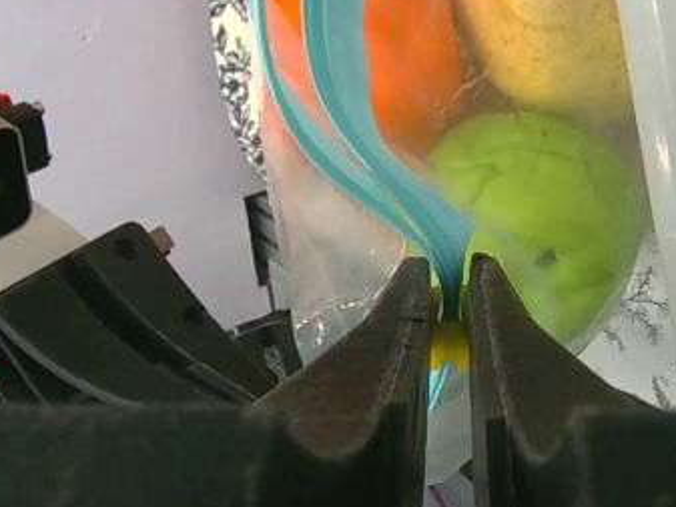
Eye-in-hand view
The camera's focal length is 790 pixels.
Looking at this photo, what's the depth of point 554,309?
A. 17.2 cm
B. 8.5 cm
A
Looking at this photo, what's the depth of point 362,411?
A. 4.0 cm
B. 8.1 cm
B
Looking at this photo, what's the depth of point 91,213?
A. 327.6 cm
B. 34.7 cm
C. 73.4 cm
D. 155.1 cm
C
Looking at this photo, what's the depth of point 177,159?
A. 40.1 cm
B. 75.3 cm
B
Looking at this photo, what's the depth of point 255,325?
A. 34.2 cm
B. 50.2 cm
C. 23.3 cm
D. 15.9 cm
B
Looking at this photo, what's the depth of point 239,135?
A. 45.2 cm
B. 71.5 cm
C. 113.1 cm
B
